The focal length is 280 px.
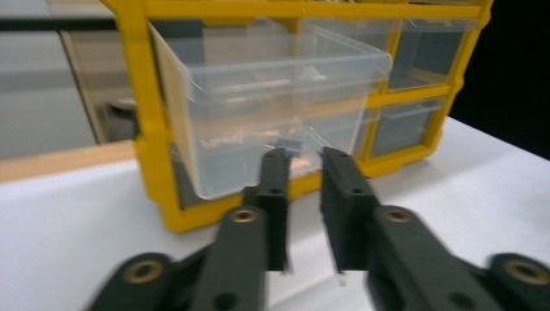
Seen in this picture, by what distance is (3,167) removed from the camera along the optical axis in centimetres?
39.3

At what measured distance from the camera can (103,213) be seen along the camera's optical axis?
1.013 ft

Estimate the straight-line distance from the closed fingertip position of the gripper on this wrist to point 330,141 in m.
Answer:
0.088

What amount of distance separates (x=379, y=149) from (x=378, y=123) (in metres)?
0.048

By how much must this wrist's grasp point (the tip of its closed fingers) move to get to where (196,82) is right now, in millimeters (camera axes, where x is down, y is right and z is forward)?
(-37, -42, 1)

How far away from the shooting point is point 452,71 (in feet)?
1.196

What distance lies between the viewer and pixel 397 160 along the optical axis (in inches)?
15.39

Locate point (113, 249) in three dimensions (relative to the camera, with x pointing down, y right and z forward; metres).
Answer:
(0.091, -0.156, 0.270)

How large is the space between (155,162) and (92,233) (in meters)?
0.129

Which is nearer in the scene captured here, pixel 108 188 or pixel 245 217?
pixel 245 217

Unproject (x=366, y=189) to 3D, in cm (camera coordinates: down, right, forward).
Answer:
(1.0, 2.5, 7.8)

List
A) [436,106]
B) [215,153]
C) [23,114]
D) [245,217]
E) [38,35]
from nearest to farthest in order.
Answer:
[245,217] → [215,153] → [436,106] → [38,35] → [23,114]

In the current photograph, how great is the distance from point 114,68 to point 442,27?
1.288 metres

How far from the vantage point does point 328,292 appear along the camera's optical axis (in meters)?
0.244

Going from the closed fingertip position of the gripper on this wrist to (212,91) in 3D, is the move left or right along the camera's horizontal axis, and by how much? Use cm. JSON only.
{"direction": "left", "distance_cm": 3.6}

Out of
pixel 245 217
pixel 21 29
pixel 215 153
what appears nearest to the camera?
pixel 245 217

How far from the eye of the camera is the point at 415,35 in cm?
30.8

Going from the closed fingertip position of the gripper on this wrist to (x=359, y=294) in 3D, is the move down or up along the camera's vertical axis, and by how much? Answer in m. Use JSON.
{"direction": "down", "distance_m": 0.114}

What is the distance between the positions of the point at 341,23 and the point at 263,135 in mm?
151

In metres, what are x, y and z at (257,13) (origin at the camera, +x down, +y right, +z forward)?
(-0.108, -0.014, 0.213)

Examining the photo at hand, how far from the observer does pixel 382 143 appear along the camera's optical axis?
380mm

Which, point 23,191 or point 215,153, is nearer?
point 215,153

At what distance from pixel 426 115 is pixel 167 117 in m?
0.343

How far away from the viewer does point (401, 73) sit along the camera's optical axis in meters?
0.327

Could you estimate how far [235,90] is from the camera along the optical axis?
0.128 m

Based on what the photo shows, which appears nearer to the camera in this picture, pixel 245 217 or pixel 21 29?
pixel 245 217

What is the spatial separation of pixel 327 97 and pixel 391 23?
166 mm
